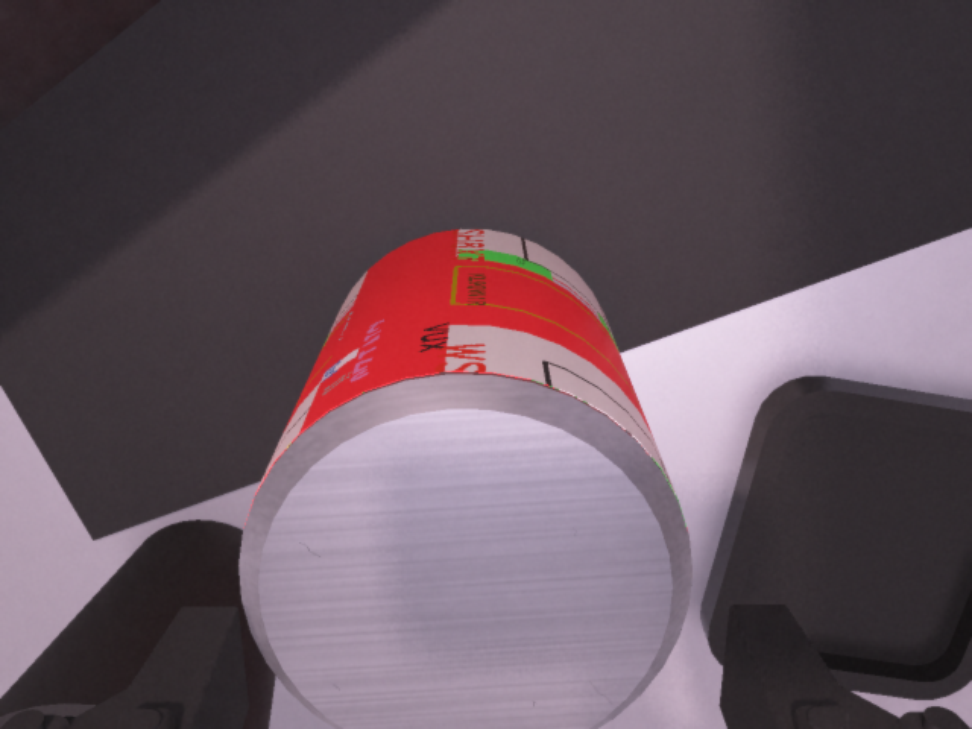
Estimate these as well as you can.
Figure out whether the tray @ (857, 532) lies left or right of the hand.
Answer:
Right.
Which vertical adjustment, up or down in the camera picture, aims the jaws straight at the can?
Answer:
Up.
Compute the distance between the fingertips and the cup. Answer in cm. No need to be exact. Don't use digits.
Answer:
Ten centimetres.
which direction should the robot hand go, and how much, to face the surface at (105, 342) straight on
Answer in cm. No need to be exact. Don't use digits.
Answer:
Left ten centimetres, up two centimetres.
